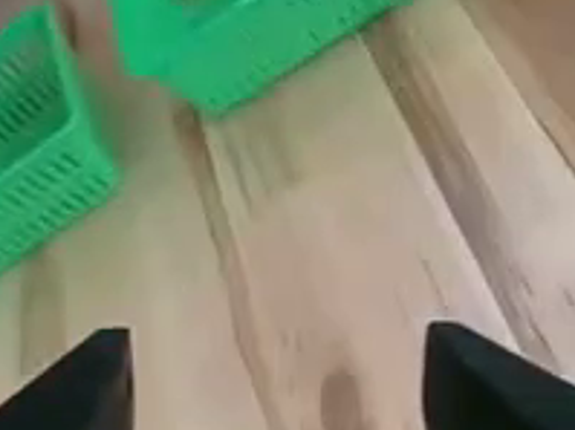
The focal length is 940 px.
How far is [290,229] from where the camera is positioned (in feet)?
1.339

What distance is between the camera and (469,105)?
0.395 meters

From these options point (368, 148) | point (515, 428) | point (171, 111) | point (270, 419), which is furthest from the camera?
point (171, 111)

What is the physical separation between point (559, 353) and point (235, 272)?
145 mm

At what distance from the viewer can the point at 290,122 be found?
1.453ft

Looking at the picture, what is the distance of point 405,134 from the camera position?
1.327 ft

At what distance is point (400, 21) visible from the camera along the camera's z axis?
0.441 meters

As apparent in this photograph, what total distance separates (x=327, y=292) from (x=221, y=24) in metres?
0.129

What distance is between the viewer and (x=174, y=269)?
1.409 feet

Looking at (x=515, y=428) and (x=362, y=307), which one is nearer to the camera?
(x=515, y=428)

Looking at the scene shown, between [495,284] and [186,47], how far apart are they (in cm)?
17.3

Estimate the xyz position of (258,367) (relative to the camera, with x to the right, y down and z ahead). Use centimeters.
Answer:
(-1.2, 6.1, 37.8)

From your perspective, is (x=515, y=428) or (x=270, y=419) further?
(x=270, y=419)

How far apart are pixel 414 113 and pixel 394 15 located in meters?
0.063

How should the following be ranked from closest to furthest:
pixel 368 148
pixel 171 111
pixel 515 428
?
1. pixel 515 428
2. pixel 368 148
3. pixel 171 111

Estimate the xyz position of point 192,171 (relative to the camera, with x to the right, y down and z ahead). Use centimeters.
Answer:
(-4.8, -2.1, 45.9)

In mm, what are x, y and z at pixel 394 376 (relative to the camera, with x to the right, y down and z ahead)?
(38, 59, 347)

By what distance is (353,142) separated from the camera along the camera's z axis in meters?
0.417

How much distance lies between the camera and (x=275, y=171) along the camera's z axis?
43.0cm

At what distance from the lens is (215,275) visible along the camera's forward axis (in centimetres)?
41.5

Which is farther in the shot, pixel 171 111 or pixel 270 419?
pixel 171 111

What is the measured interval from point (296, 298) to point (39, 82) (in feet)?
0.752

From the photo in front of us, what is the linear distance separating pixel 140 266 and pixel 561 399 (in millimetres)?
369
